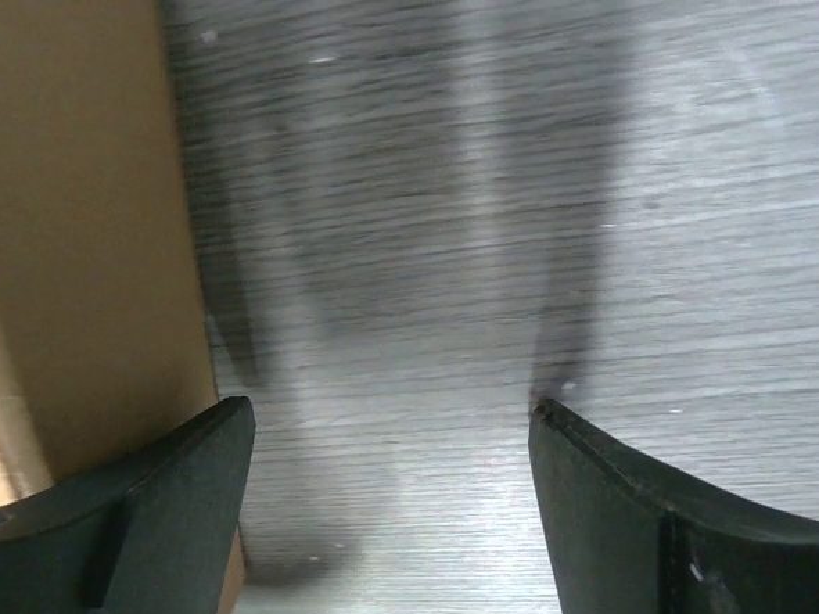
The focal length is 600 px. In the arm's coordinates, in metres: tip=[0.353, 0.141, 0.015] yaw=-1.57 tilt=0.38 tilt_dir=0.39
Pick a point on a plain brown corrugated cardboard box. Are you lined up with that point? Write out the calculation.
Plain brown corrugated cardboard box: pixel (15, 354)
Where the gripper would land: (389, 400)
Offset right in the picture ~ -0.049 m
Offset up in the picture ~ 0.043 m
Picture right, in the arm's axes = (cos(yaw), sin(yaw)) = (cos(-1.57), sin(-1.57)) = (0.001, -1.000)
Picture up, in the arm's axes = (-sin(yaw), cos(yaw)) = (1.000, 0.001)
Move = offset right * picture right + offset up * picture up = -0.049 * (0.001, -1.000) + 0.043 * (1.000, 0.001) = (0.043, 0.049) m
New position = tip + move = (0.353, 0.141) + (0.043, 0.049) = (0.396, 0.190) m
Distance to move = sqrt(0.043**2 + 0.049**2) = 0.065 m
Lined up (within 0.02 m)? 0.065 >= 0.02, so no
